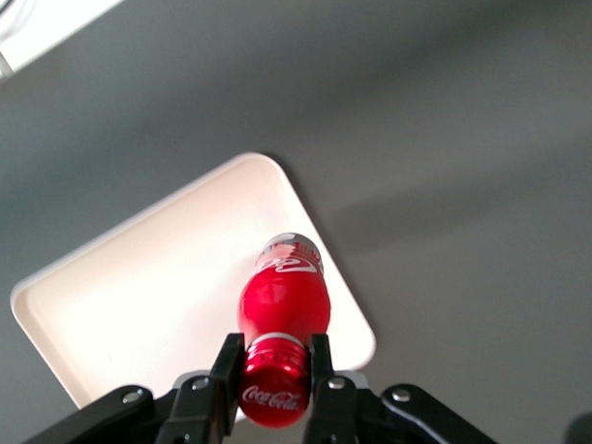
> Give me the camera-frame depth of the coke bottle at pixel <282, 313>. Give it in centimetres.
approximately 16.0 centimetres
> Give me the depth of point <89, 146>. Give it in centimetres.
approximately 40.2 centimetres
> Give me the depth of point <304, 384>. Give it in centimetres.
approximately 12.7 centimetres
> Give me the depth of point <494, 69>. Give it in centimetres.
approximately 35.8 centimetres
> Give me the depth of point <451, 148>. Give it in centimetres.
approximately 37.4 centimetres
